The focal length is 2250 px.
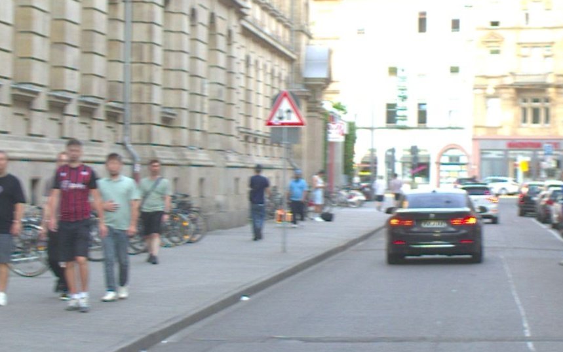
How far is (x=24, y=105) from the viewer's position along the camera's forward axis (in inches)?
1515

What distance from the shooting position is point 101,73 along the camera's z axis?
1865 inches

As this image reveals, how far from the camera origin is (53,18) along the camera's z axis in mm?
40719

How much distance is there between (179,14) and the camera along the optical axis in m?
52.4

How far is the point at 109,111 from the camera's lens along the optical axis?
154 feet

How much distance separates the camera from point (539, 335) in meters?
22.4

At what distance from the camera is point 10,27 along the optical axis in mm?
37327

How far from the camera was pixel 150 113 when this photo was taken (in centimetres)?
5159

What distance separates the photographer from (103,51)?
155 feet
